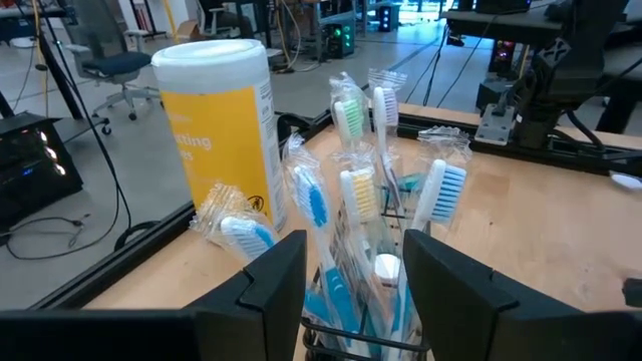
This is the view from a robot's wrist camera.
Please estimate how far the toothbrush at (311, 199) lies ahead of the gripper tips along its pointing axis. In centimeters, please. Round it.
roughly 4 cm
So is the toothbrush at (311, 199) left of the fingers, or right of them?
left
